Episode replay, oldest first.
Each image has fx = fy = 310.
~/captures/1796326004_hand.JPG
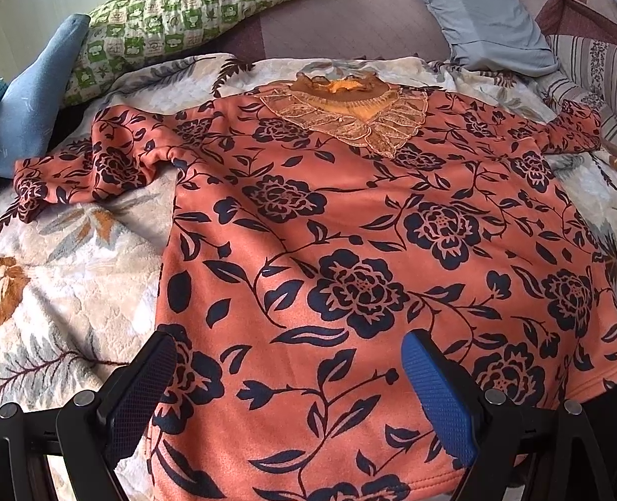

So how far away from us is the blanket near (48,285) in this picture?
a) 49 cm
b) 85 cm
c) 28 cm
c
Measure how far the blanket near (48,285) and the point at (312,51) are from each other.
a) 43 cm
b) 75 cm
b
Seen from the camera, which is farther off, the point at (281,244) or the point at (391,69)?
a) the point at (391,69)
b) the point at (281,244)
a
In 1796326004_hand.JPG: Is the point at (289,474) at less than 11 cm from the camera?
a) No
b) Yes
a
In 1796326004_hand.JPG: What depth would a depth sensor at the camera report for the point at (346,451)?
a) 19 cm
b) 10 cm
a
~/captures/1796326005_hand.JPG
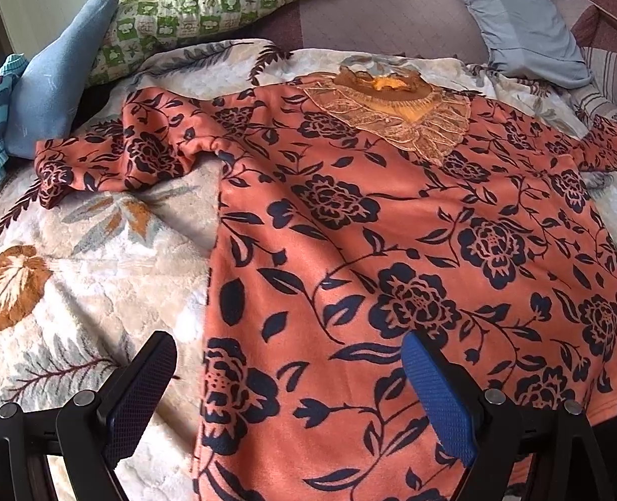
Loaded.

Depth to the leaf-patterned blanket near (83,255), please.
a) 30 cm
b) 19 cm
a
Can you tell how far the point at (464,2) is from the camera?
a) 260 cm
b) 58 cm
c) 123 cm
b
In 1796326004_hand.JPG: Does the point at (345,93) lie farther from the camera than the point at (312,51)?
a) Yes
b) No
b
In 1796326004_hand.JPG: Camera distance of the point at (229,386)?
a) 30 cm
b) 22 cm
b
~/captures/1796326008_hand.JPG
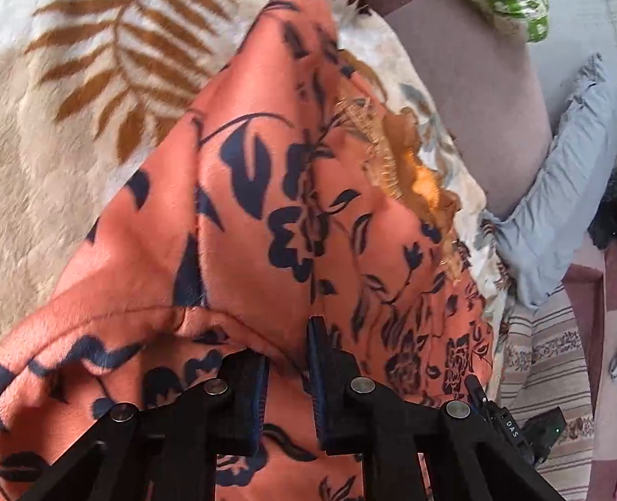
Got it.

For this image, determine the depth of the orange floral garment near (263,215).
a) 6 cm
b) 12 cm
b
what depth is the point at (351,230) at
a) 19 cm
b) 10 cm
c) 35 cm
a
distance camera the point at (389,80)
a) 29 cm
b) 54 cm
a
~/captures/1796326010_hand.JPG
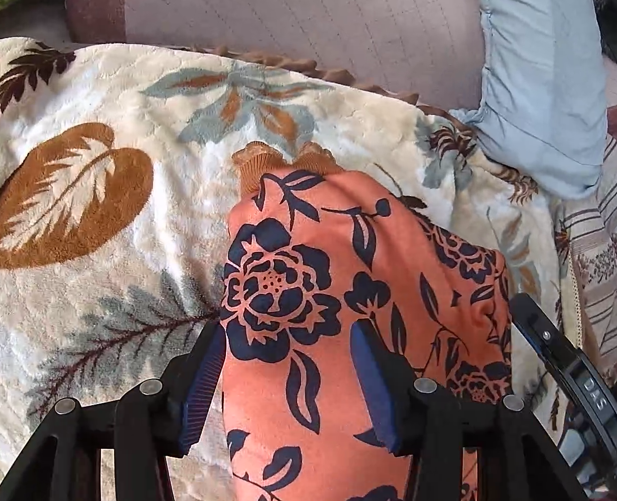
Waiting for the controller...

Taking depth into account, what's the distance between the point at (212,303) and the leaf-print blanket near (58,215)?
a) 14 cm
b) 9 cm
a
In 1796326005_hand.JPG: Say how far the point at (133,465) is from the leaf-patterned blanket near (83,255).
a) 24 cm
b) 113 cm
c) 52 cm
a
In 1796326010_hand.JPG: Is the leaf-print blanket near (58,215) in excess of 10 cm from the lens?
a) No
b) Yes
b
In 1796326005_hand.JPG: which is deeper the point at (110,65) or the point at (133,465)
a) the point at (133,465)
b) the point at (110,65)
b
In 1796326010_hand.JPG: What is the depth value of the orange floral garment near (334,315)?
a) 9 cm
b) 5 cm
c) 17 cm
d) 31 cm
c
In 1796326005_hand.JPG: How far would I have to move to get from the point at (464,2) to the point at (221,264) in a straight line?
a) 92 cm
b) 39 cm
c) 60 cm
a
